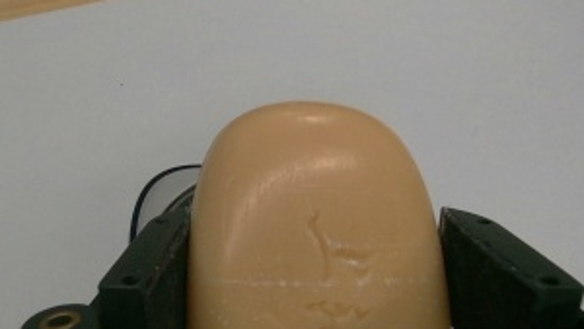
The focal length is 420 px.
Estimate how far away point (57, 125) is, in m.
0.24
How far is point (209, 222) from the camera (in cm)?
8.8
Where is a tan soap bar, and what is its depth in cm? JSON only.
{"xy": [320, 318], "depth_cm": 7.9}
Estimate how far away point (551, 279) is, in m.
0.07
